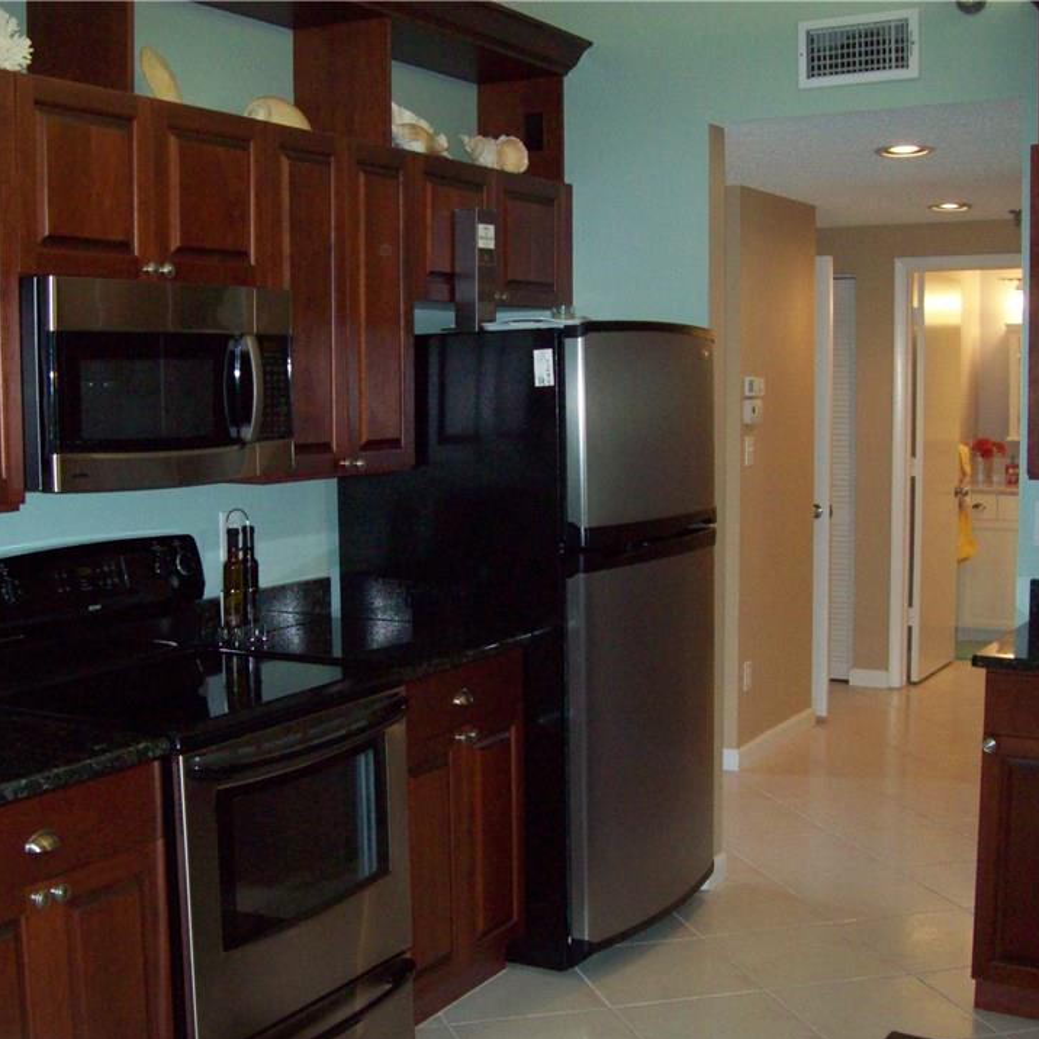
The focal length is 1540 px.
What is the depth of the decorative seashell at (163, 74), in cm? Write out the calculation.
Endpoints: (147, 46), (168, 102)
Actual size ≈ 13.0 cm
Size in pixels = sqrt((168 - 147)^2 + (102 - 46)^2) = 60 px
Depth = focal length * actual size / size in pixels = 1540 * 13.0 / 60 = 333.7 cm
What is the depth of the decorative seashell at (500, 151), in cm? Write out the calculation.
Endpoints: (463, 146), (529, 157)
Actual size ≈ 19.0 cm
Size in pixels = sqrt((529 - 463)^2 + (157 - 146)^2) = 67 px
Depth = focal length * actual size / size in pixels = 1540 * 19.0 / 67 = 436.7 cm
